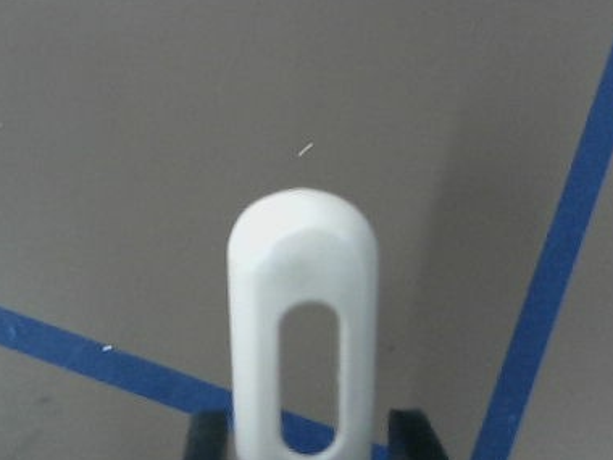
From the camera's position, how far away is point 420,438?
0.486 feet

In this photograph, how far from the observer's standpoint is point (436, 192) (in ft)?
0.688

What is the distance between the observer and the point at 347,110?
0.207 m

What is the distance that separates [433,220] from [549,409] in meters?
0.061

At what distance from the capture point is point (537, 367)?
0.701 ft

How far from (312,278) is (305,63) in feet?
0.270

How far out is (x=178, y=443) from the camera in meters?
0.206

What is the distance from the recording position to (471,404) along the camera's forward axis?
0.212 m

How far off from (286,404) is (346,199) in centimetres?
5.9

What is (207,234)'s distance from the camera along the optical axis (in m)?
0.205

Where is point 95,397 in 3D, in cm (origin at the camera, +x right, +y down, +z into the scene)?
(-5.8, 4.6, 20.4)

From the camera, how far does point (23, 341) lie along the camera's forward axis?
0.202 metres

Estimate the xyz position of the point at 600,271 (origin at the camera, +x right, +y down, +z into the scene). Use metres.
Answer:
(0.081, 0.011, 0.214)

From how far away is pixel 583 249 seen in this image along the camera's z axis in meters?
0.214

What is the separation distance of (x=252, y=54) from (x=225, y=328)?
76 mm

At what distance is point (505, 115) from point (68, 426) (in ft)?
0.484

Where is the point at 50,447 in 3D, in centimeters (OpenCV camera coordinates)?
(-7.0, 5.9, 20.3)
